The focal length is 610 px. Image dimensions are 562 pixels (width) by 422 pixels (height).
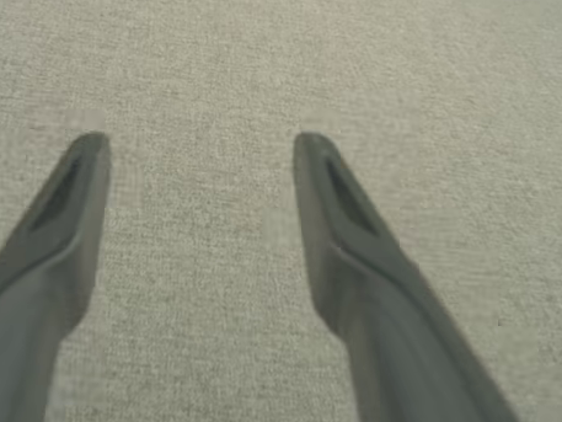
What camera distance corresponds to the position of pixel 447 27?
367 mm

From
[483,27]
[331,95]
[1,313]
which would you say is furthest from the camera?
[483,27]

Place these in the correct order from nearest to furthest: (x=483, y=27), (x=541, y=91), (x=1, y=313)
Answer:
(x=1, y=313) < (x=541, y=91) < (x=483, y=27)

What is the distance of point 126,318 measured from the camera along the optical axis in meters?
0.184

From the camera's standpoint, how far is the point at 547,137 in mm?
309

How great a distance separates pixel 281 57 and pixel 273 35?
0.067ft

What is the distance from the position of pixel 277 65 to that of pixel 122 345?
16.0cm

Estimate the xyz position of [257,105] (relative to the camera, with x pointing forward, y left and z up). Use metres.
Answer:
(0.261, 0.010, 0.047)

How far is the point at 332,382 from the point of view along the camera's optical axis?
196mm

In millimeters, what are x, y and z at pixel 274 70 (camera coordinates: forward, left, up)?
(283, 2, 68)

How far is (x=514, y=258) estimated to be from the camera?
0.815 feet

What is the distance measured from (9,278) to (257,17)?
0.263 m

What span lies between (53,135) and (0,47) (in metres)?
0.059

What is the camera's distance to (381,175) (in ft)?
0.839

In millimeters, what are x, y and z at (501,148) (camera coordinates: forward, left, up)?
(292, -100, 30)

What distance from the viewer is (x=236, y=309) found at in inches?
7.79

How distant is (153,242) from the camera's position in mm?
201

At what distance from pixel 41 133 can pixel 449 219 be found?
16.2 centimetres

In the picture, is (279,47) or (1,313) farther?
(279,47)

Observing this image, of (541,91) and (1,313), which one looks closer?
(1,313)

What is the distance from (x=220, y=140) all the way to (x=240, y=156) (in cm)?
1.1

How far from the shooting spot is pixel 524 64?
0.358 m
